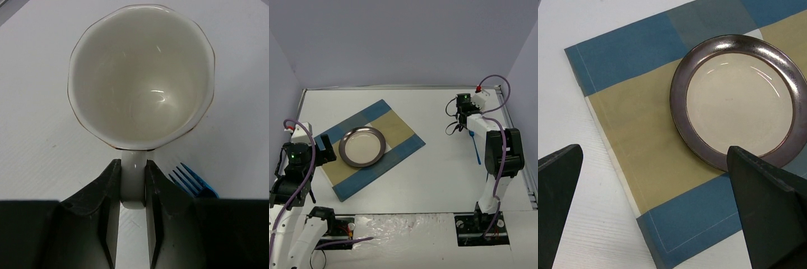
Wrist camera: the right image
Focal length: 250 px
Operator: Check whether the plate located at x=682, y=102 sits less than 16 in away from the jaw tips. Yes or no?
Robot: yes
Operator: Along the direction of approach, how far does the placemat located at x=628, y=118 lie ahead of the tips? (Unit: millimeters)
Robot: Roughly 161 mm ahead of the tips.
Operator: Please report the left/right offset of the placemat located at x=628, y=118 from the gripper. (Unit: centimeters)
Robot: Just about 4.9 cm left.
